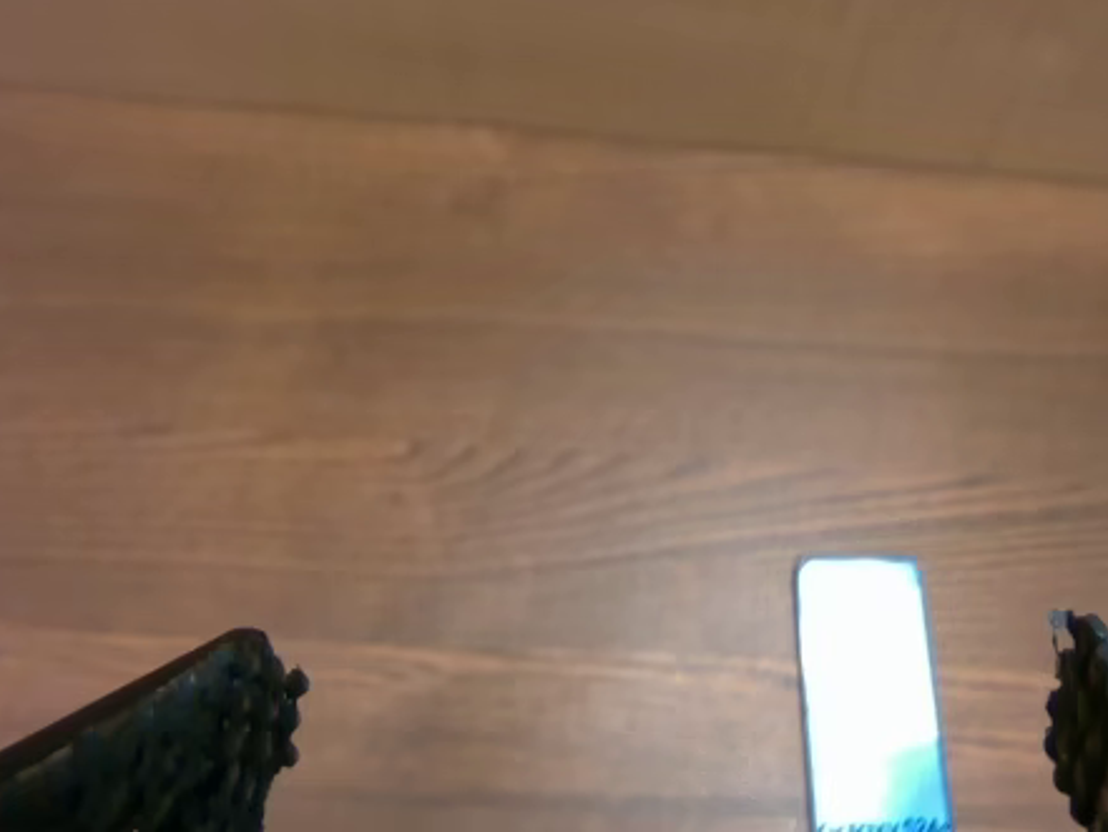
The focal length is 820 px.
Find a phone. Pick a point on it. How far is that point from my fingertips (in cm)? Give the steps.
Where the fingertips would meet: pixel (670, 670), depth ≈ 9.5 cm
Phone: pixel (873, 727), depth ≈ 45.7 cm
Forward = object depth − fingertip depth = 45.7 − 9.5 = 36.2 cm
Right of the fingertips ≈ 11.0 cm
Down from the fingertips ≈ 16.1 cm
Distance = √(forward² + right² + down²) = √(36.2² + 11.0² + 16.1²) = 41.1 cm
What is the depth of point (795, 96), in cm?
58.5
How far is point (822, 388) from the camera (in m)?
0.551
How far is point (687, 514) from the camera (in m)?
0.504
